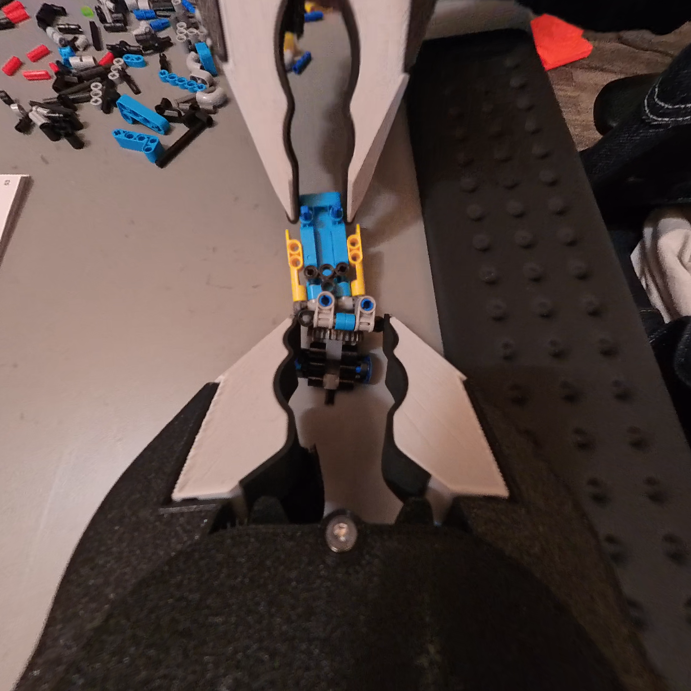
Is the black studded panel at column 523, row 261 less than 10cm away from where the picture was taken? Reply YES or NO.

NO

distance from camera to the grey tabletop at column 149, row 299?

roughly 16.9cm

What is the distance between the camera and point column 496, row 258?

roughly 16.4cm

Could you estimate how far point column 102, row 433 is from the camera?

roughly 14.5cm

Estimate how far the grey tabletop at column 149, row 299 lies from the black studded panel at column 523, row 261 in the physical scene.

roughly 21.4cm

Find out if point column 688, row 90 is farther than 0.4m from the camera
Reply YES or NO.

NO

